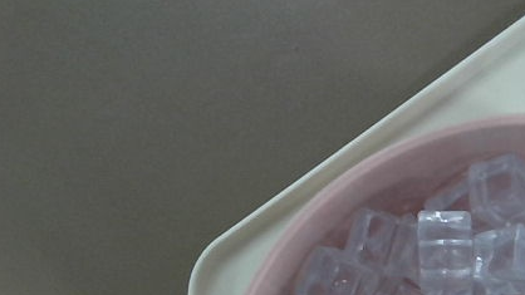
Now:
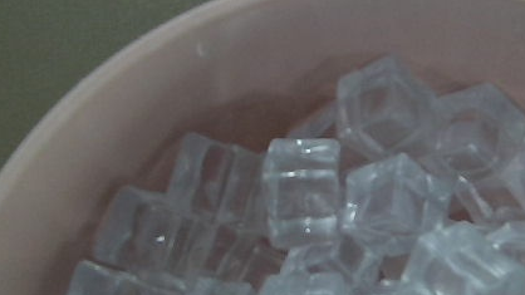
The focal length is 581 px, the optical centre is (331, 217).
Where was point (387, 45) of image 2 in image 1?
[509, 148]
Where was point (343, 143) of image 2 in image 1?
[473, 214]
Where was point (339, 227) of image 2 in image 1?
[471, 277]
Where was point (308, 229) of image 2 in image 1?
[446, 276]
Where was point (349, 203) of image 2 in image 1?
[477, 257]
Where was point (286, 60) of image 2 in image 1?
[436, 160]
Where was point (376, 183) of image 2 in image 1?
[497, 242]
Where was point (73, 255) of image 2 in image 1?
out of view
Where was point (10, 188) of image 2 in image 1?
[270, 259]
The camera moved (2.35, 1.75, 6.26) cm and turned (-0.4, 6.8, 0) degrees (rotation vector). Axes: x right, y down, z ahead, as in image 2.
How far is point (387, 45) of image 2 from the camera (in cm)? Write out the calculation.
Same point in image 1: (509, 148)
Lens distortion: small
Corrected for the turn = (509, 148) rotated by (0.4, -6.8, 0) degrees = (436, 146)
Parallax in y = 146 − 45 = 101 px
Pixels from centre = 146 − 217 = -71 px
Depth = (focal length × move down − pixels from centre × move ahead) / parallax = (581 × 1.75 − (-71) × 6.26) / 101 = (1016.75 − (-444.46)) / 101 = 1461.21 / 101 = 14.5 cm
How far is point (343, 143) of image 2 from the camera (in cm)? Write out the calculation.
Same point in image 1: (473, 214)
Lens distortion: small
Corrected for the turn = (473, 214) rotated by (0.4, -6.8, 0) degrees = (402, 210)
Parallax in y = 210 − 143 = 67 px
Pixels from centre = 210 − 217 = -7 px
Depth = (focal length × move down − pixels from centre × move ahead) / parallax = (581 × 1.75 − (-7) × 6.26) / 67 = (1016.75 − (-43.82)) / 67 = 1060.57 / 67 = 15.8 cm
